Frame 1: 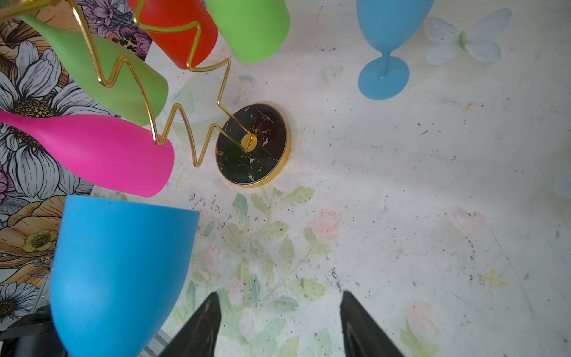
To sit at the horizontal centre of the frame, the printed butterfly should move left.
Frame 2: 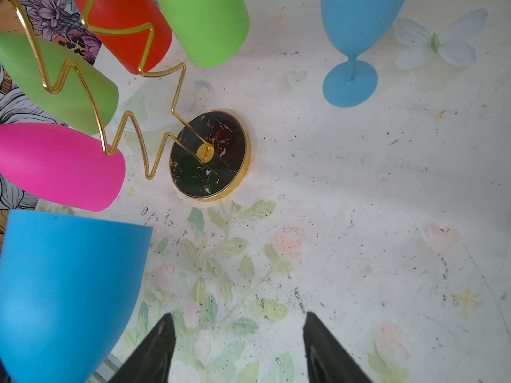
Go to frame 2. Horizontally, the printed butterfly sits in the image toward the right.
